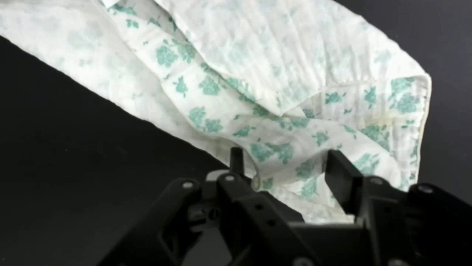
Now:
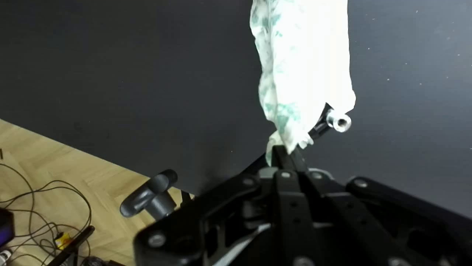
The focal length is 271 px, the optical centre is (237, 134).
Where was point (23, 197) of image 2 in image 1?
out of view
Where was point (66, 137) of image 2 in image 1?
out of view
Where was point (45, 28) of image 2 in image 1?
out of view
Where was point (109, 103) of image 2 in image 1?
out of view
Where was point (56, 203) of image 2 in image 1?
out of view
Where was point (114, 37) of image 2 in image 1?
out of view
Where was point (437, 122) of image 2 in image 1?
out of view
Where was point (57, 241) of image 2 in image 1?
out of view
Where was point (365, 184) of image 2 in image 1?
on the gripper
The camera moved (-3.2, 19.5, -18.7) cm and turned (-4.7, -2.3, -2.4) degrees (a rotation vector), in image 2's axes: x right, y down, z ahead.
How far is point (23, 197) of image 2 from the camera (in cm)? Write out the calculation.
Same point in image 1: out of view, so can't triangulate
Estimated depth ~ 184.1 cm
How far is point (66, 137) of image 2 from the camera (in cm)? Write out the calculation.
Same point in image 1: out of view, so can't triangulate
Estimated depth ~ 58.0 cm
